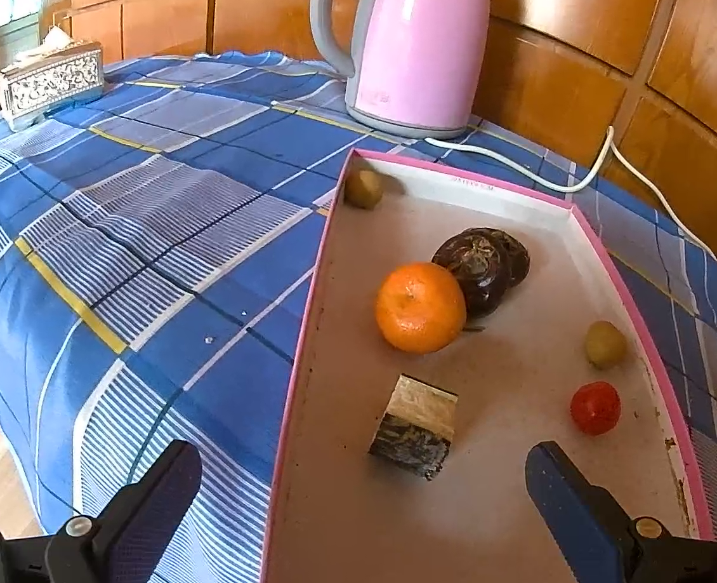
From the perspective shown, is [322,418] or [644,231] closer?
[322,418]

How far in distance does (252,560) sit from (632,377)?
217mm

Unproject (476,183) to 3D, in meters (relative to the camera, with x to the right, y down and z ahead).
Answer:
(0.089, -0.084, 0.282)

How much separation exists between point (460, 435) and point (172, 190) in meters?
0.254

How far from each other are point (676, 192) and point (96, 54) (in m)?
0.876

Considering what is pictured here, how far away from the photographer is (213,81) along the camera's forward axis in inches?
19.73

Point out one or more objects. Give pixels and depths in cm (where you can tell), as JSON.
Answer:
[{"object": "brown block", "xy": [417, 427], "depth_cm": 12.0}, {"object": "red tomato", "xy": [594, 408], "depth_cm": 14.9}, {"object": "tissue box", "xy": [52, 82]}, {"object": "pink kettle", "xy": [417, 25], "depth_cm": 31.6}, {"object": "tray", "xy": [302, 394]}, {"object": "dark fruit", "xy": [483, 266], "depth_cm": 18.9}]

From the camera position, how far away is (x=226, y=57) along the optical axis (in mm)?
641

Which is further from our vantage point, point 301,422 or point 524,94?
point 524,94

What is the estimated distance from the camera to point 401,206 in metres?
0.277

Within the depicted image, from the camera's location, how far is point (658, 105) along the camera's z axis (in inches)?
14.51

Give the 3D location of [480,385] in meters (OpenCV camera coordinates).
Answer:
(0.058, 0.043, 0.173)

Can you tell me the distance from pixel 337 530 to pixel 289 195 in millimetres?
222

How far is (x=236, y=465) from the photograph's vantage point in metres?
0.133

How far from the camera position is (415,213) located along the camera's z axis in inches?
10.78

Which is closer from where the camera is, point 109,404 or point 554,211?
point 109,404

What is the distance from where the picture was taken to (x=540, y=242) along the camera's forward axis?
27.7 centimetres

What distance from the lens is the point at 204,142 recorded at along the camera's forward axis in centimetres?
33.6
